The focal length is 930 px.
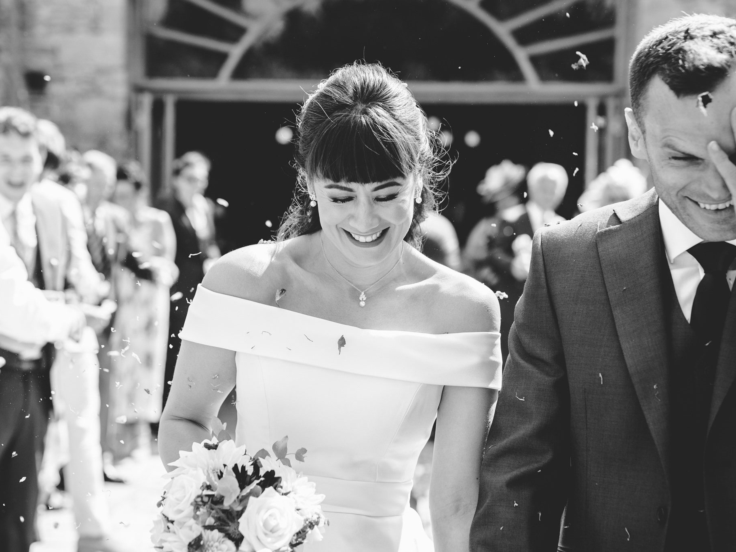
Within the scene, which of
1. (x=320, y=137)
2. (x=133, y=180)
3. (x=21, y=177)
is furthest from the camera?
(x=133, y=180)

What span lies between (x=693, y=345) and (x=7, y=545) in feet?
11.1

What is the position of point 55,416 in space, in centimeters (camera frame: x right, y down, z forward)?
(-166, 75, 492)

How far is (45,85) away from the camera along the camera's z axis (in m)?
9.16

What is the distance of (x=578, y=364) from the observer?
228cm

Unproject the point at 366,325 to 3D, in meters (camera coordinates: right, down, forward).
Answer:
(0.00, 0.15, 2.81)

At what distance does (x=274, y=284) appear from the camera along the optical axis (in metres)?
2.81

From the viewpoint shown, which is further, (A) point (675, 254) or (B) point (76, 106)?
(B) point (76, 106)

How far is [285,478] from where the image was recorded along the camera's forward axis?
226 centimetres

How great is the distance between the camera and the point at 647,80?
2144 mm

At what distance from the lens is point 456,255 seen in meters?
6.56

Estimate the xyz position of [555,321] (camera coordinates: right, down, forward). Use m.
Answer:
(0.47, 0.12, 2.35)

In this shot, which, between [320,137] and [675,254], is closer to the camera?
[675,254]

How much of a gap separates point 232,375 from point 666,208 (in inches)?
52.8

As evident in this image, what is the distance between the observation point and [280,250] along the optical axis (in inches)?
114

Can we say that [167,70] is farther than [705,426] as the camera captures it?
Yes

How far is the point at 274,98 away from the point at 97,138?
182 cm

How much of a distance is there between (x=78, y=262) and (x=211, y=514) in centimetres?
299

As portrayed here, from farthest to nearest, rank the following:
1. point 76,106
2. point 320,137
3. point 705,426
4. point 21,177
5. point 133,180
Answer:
point 76,106 → point 133,180 → point 21,177 → point 320,137 → point 705,426

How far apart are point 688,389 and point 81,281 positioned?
3.52 metres

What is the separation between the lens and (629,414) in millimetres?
2218

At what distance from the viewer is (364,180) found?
2.61 m

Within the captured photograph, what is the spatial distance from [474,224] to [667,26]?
345 inches
